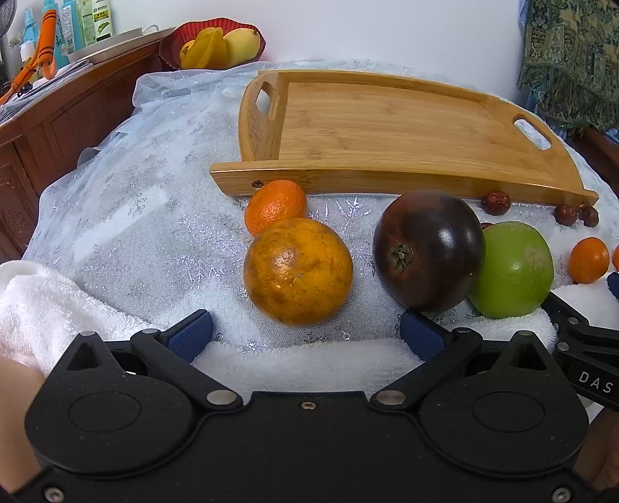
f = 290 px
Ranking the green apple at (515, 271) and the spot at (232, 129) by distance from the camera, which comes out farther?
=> The spot at (232, 129)
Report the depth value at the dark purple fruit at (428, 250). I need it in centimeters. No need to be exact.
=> Roughly 12 centimetres
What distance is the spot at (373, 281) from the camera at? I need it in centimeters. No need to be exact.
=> Roughly 16 centimetres
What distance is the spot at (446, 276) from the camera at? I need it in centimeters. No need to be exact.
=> Roughly 12 centimetres
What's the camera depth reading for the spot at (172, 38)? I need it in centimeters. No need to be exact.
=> Roughly 45 centimetres
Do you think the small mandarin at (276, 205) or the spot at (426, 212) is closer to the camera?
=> The spot at (426, 212)
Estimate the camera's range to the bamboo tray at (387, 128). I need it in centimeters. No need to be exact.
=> Roughly 27 centimetres
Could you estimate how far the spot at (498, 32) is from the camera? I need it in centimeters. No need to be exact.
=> Roughly 50 centimetres
